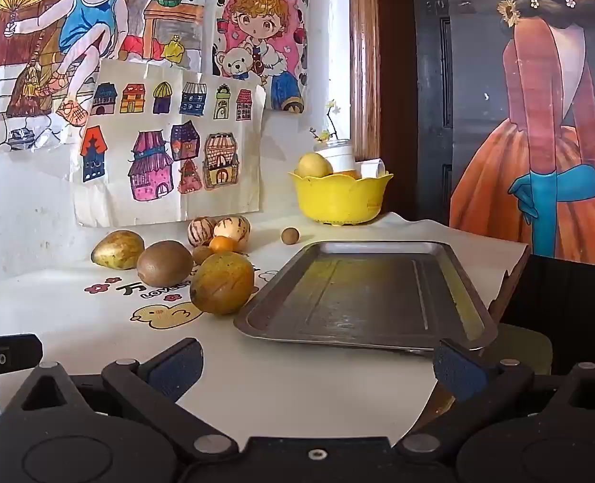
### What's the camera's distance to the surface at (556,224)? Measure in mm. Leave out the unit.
725

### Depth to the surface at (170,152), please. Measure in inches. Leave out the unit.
22

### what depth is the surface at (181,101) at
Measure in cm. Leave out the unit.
54

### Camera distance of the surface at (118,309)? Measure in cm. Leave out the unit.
32

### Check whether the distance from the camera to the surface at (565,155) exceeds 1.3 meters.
no

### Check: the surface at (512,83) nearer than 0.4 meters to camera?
no

